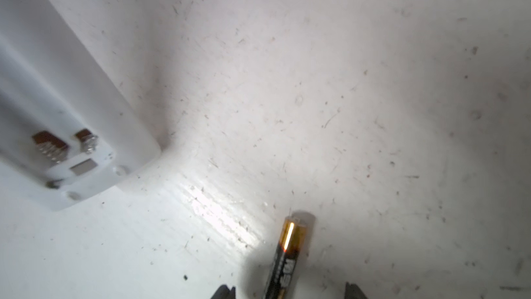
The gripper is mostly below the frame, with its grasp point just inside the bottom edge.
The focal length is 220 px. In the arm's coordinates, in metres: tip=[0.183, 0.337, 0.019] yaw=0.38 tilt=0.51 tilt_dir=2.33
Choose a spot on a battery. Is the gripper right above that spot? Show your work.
Battery: at (293, 232)
Spot straight below the gripper: (288, 289)
Offset right in the picture ≈ 0.002 m
Offset up in the picture ≈ 0.025 m
Picture right, in the arm's axes = (cos(yaw), sin(yaw)) = (cos(0.38), sin(0.38)) = (0.929, 0.371)
Picture up, in the arm's axes = (-sin(yaw), cos(yaw)) = (-0.371, 0.929)
Move = offset right * picture right + offset up * picture up = 0.002 * (0.929, 0.371) + 0.025 * (-0.371, 0.929) = (-0.007, 0.024) m
Goal = tip + move = (0.183, 0.337) + (-0.007, 0.024) = (0.176, 0.361) m
Length of the move = sqrt((-0.007)^2 + 0.024^2) = 0.025 m
Lined up (within 0.02 m)? 0.025 >= 0.02, so no
